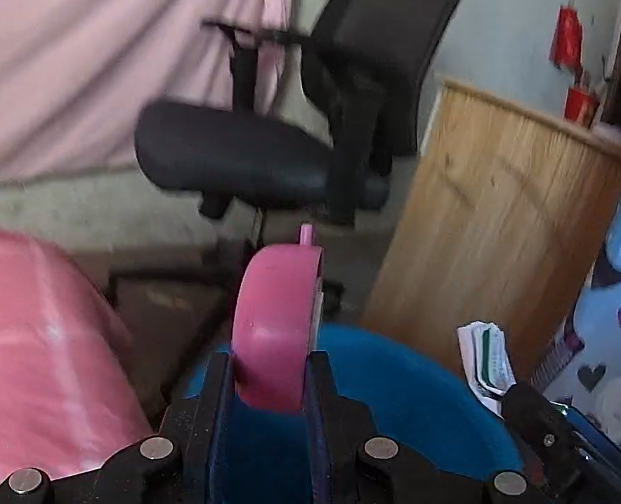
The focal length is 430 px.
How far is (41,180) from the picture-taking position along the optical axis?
99.5 centimetres

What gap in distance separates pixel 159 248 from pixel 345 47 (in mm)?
1000

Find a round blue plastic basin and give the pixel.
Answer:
(443, 385)

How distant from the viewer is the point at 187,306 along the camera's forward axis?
3.596 feet

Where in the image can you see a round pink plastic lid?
(276,326)

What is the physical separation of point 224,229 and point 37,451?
4.267 ft

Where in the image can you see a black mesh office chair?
(361, 122)

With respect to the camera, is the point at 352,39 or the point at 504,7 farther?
the point at 504,7

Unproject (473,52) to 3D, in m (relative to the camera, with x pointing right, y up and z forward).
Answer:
(0.759, 0.895, 1.708)

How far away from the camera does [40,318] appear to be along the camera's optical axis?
229 mm

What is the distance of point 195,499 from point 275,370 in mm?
52

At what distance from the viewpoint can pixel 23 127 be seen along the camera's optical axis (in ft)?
2.816

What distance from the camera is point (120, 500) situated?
2.32 inches

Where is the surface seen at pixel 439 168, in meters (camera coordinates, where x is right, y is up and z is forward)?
(0.221, 0.142, 0.704)

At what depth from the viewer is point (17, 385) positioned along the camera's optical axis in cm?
17.9

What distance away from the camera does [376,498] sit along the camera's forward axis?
71mm

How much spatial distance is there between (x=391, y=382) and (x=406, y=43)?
0.581 m

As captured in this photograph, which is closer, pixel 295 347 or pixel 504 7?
pixel 295 347

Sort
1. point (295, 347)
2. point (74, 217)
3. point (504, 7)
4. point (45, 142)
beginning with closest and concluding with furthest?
point (295, 347) → point (45, 142) → point (74, 217) → point (504, 7)

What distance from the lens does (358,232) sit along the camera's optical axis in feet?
5.968

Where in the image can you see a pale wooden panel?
(493, 218)
